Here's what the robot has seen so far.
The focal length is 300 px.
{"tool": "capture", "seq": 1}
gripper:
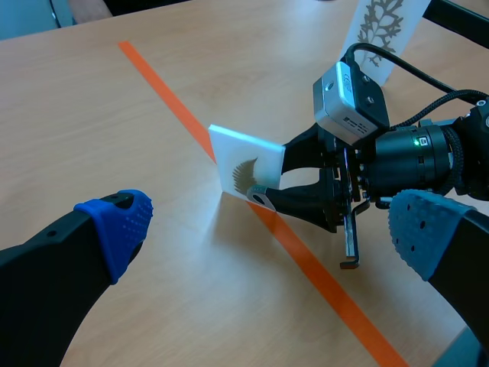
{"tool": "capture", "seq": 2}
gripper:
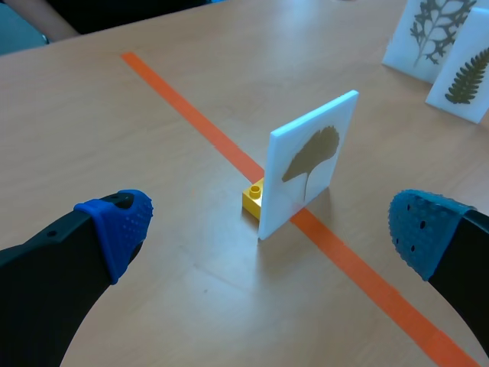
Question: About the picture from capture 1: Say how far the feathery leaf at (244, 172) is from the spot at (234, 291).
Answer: Around 11.0 cm

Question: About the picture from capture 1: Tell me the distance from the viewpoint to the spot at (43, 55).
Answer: Around 47.4 cm

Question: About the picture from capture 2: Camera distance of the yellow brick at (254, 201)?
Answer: Around 24.6 cm

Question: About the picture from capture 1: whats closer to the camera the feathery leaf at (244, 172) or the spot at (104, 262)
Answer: The spot at (104, 262)

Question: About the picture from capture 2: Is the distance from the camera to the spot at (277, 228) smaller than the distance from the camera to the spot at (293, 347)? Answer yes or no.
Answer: No

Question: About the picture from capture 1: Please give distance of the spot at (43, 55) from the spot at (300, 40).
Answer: Around 43.8 cm

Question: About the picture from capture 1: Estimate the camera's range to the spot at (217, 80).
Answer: Around 46.4 cm

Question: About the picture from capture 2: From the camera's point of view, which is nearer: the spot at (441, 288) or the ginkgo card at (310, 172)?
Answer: The spot at (441, 288)

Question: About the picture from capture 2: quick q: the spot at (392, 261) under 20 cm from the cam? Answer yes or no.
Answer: No

